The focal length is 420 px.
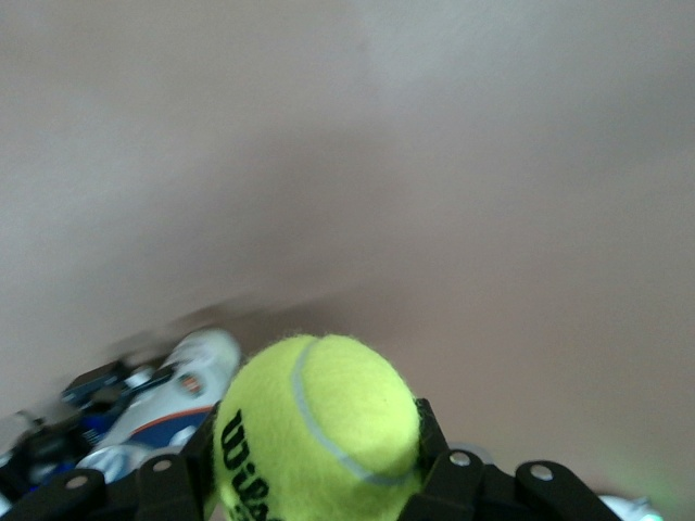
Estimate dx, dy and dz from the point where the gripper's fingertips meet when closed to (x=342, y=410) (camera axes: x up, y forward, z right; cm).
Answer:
(1.9, -4.9, 0.9)

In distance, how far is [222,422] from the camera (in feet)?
0.409

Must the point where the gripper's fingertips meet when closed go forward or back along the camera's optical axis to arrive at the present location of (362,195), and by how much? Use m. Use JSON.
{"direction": "forward", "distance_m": 0.286}

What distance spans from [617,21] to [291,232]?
374 mm

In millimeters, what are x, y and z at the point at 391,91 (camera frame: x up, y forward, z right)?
(167, 411, 41)

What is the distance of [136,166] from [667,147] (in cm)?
55.1

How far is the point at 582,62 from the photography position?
1.306 feet

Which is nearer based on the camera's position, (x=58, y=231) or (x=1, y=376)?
(x=58, y=231)

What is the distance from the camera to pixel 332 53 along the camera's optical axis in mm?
399

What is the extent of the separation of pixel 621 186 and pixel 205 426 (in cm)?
47.4

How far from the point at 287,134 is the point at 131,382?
11.51 inches

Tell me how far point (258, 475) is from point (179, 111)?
0.402 meters

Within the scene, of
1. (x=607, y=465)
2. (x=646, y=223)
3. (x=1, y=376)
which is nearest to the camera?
(x=646, y=223)

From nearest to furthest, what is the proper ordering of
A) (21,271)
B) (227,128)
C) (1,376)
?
(227,128) → (21,271) → (1,376)

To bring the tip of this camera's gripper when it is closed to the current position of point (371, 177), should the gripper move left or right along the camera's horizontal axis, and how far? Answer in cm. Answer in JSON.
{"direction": "right", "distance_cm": 3.4}

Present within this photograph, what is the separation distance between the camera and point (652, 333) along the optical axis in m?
0.508

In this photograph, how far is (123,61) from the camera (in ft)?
1.324

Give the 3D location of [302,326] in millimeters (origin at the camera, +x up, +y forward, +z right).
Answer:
(-77, 509, -58)

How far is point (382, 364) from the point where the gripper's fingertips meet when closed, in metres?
0.043

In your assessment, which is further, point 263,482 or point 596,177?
point 596,177

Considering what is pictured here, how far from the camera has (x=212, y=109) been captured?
1.374 feet

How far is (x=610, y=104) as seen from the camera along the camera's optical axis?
41.2 cm

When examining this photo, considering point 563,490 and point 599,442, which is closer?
point 563,490

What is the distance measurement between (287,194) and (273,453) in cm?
36.4

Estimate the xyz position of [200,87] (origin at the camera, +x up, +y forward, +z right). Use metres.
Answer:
(0.173, 0.412, -0.148)

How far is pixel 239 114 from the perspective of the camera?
1.380 ft

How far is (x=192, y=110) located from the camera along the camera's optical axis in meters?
0.420
